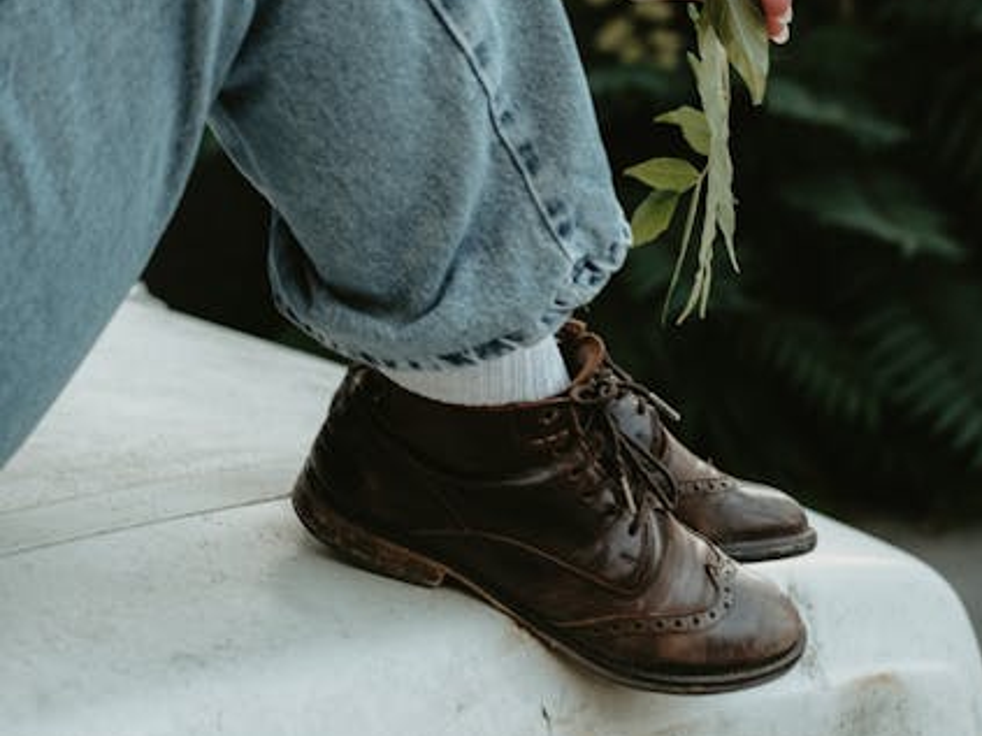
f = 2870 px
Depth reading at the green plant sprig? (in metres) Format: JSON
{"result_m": 1.54}

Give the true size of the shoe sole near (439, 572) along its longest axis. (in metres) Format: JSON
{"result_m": 0.25}

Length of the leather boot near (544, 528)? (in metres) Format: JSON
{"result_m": 0.27}

